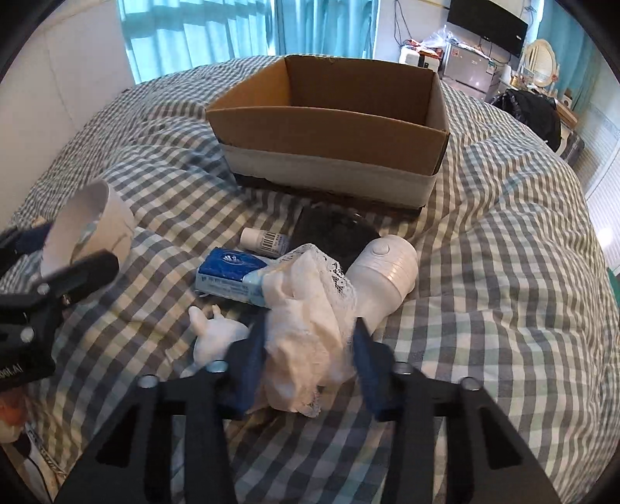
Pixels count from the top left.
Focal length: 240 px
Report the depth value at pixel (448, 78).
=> 1162 millimetres from the camera.
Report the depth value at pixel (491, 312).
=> 122 millimetres from the camera.
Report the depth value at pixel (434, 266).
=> 175 millimetres from the camera.
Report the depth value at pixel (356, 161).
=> 185 millimetres from the camera.
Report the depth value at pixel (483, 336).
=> 107 millimetres from the camera.
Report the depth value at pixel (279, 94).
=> 283 millimetres from the camera.
